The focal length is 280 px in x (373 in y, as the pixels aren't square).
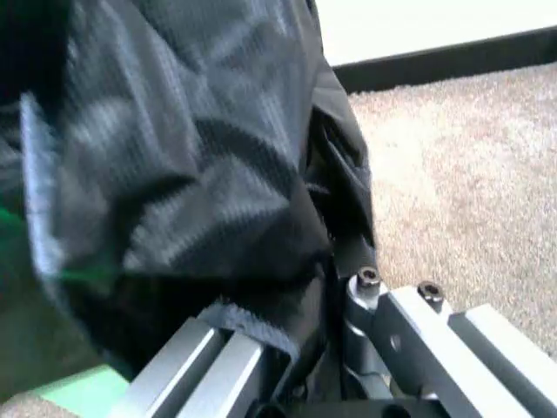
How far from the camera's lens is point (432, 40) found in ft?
1.726

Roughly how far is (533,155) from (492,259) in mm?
182

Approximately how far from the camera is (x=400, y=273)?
35.1cm

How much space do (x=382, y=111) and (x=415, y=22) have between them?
0.129 metres

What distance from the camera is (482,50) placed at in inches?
21.04

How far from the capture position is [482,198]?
39.4 centimetres

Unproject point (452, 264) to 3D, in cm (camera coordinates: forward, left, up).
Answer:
(34.7, -22.1, -5.1)

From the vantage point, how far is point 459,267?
34.3cm

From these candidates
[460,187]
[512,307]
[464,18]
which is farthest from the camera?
[464,18]

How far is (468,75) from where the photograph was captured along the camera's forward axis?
1.826 ft

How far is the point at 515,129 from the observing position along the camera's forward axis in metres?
0.458

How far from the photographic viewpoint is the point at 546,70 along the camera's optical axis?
20.83 inches

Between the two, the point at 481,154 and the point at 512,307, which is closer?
the point at 512,307

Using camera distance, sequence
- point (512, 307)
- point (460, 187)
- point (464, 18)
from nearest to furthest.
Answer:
point (512, 307) < point (460, 187) < point (464, 18)

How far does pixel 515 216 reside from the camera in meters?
0.369

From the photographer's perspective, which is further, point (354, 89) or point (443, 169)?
point (354, 89)

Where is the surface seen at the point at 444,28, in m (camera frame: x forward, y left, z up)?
(0.514, -0.311, 0.250)

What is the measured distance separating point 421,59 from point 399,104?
3.20 inches

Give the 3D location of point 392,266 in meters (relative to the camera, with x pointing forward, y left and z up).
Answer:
(0.358, -0.149, -0.054)

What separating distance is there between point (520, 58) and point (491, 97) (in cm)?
10.5

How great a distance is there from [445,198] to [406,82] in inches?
9.66

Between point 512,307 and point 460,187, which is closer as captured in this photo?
point 512,307

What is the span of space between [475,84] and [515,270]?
0.332m
